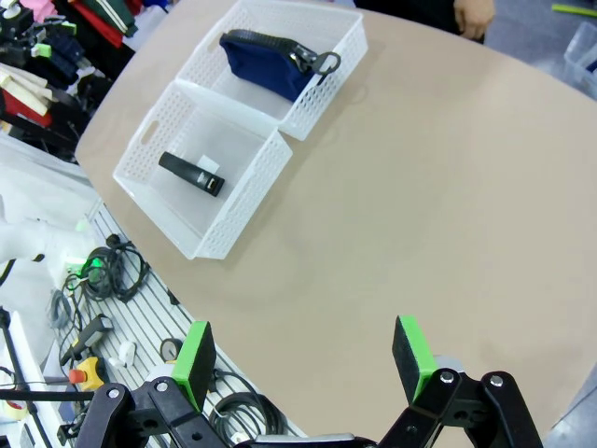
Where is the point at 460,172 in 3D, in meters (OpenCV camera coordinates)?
(0.201, -0.072, 0.385)

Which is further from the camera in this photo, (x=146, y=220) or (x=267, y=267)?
(x=146, y=220)

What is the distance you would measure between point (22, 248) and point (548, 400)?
108.0 centimetres

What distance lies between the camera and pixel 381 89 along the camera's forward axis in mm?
459

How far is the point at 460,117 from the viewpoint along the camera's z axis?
0.399 meters

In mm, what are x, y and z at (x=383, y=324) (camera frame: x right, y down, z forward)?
(100, 111, 382)

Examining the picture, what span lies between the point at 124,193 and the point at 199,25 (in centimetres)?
45.5

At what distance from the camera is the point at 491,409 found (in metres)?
0.078

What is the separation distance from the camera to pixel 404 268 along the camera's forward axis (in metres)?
0.388

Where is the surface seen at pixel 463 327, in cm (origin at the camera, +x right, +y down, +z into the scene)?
(18.6, 10.9, 34.3)

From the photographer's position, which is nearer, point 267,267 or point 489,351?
point 489,351

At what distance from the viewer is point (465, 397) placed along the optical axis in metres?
0.084

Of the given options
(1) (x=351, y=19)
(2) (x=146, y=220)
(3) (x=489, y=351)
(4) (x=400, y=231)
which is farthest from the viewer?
(2) (x=146, y=220)

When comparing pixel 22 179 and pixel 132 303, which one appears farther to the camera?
pixel 22 179

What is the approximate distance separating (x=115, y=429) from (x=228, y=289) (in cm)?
41.5

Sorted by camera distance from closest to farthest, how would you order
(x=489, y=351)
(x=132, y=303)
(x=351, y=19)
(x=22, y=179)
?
1. (x=489, y=351)
2. (x=351, y=19)
3. (x=132, y=303)
4. (x=22, y=179)

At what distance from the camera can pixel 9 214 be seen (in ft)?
4.681

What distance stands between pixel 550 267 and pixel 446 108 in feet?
0.808

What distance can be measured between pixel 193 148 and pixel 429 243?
1.427 feet

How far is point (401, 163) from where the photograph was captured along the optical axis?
0.420m

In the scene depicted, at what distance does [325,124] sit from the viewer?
0.484 m

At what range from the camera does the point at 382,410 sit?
0.355 m

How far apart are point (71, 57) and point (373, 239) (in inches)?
71.30
